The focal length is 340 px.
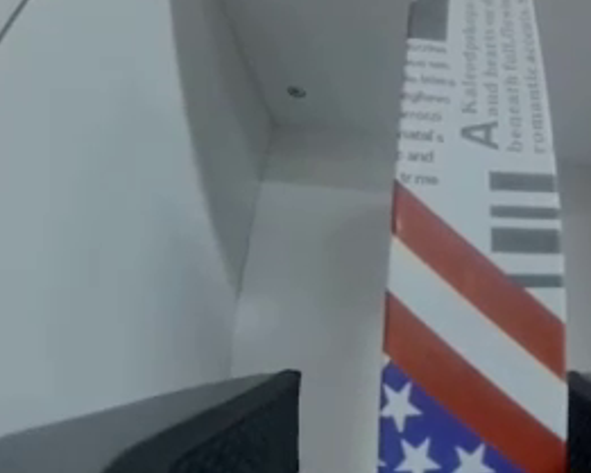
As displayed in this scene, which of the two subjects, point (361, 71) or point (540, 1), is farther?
point (361, 71)

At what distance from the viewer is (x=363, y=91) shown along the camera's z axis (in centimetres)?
25.5

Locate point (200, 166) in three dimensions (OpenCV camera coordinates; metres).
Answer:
(-0.061, -0.043, 0.225)

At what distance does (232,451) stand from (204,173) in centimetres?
19.1

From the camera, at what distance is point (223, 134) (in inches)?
9.64

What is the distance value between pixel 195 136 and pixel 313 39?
0.10 m

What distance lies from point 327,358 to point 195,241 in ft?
0.45

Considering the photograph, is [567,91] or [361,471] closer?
[567,91]

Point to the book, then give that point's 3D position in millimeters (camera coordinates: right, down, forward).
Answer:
[472,381], at (26, 24, 47)

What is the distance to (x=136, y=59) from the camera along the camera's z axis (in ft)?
0.50

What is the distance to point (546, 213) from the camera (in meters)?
0.05

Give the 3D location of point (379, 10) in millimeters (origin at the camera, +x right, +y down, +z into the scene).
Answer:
(41, -134, 175)

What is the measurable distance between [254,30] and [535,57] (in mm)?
209

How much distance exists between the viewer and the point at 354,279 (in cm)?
28.8

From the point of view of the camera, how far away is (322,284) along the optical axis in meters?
0.29

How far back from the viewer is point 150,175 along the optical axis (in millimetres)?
182

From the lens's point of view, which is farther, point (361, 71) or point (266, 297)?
point (266, 297)

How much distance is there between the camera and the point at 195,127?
0.21 meters
